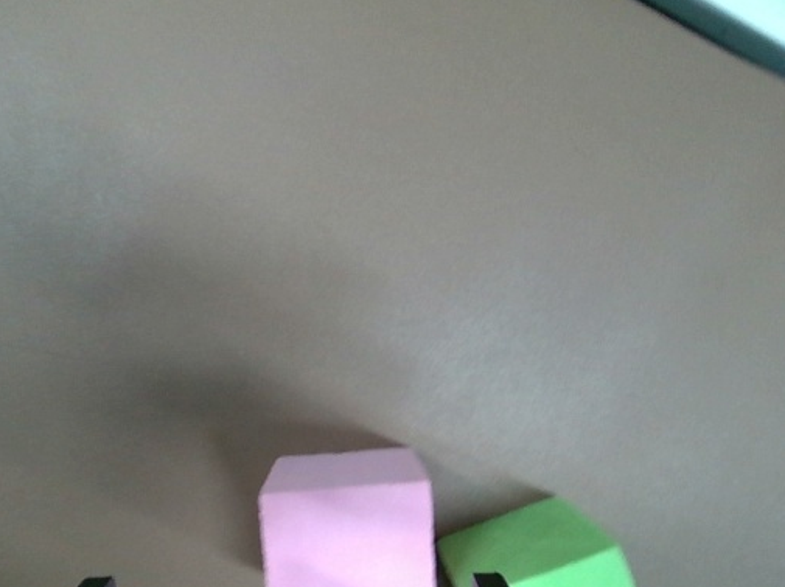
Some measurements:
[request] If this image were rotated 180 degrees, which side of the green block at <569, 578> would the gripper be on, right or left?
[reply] right
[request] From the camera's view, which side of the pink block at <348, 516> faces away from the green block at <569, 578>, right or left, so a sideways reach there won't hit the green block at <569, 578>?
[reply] left
